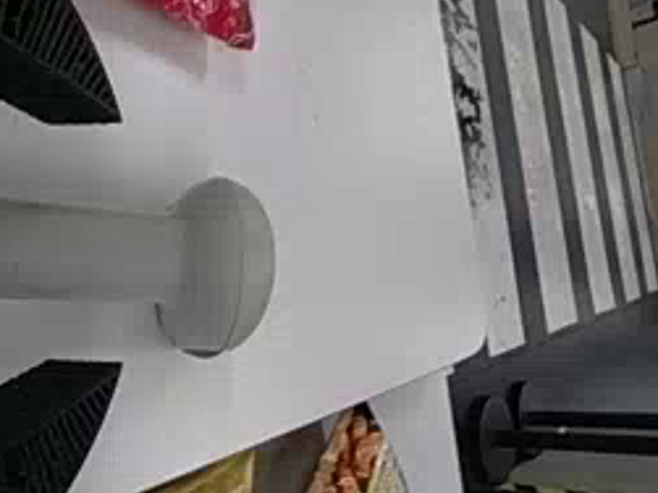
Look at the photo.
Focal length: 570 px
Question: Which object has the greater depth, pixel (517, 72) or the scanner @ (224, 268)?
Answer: Pixel (517, 72) is the farther one.

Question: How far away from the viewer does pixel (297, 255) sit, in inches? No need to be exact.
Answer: 13 in from the camera.

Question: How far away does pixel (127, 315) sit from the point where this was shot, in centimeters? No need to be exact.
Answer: Close to 24 cm.

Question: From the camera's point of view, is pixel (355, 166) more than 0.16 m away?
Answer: Yes.

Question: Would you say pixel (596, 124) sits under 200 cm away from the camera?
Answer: No.

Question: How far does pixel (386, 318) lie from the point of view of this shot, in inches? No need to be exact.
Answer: It's about 16 in away.

